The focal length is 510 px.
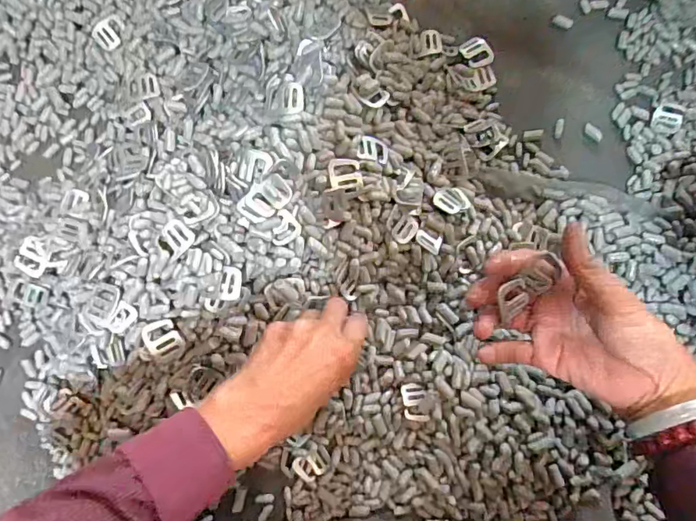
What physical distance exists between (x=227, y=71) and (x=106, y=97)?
13.7 centimetres

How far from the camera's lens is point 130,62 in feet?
1.66

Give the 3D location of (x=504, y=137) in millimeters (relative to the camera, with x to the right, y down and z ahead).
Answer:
(150, -118, 486)

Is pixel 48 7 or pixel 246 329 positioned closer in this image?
pixel 246 329

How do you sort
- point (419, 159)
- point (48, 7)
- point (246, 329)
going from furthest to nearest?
point (48, 7) → point (419, 159) → point (246, 329)

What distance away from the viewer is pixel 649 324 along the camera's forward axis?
0.30 m

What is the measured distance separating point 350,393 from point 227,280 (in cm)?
15.6

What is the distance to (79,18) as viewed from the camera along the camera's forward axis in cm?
51.4

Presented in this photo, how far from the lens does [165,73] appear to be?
0.49 metres

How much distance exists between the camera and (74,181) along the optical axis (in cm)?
49.9

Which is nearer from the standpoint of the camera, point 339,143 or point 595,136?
point 339,143

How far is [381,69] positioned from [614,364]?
0.990ft

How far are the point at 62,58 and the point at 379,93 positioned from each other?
1.096 feet

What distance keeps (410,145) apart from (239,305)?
0.675ft

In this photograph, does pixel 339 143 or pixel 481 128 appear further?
pixel 481 128

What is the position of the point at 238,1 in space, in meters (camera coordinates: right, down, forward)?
(-0.105, -0.247, 0.483)

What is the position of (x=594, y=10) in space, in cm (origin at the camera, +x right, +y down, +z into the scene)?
(24.8, -25.2, 51.1)

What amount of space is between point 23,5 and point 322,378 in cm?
49.1

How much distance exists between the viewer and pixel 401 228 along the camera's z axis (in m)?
0.44

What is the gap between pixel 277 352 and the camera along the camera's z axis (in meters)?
0.35

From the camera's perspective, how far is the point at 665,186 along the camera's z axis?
1.543 ft

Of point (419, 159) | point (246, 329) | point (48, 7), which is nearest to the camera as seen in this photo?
point (246, 329)

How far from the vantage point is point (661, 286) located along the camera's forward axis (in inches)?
17.78
